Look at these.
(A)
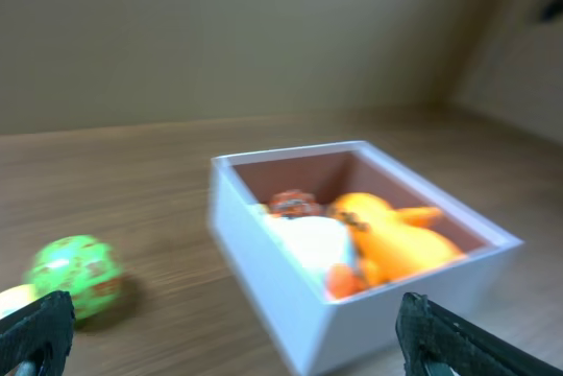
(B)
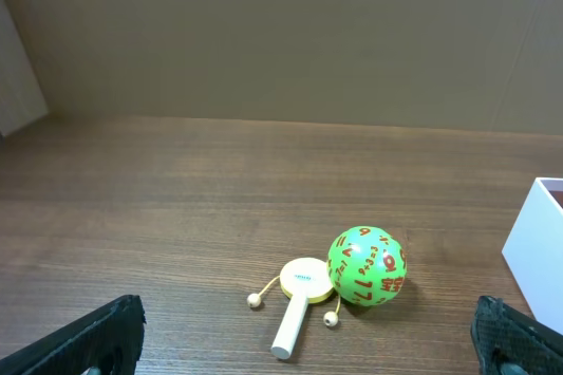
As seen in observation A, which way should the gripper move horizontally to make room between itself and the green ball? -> right
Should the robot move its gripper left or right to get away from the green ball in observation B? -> left
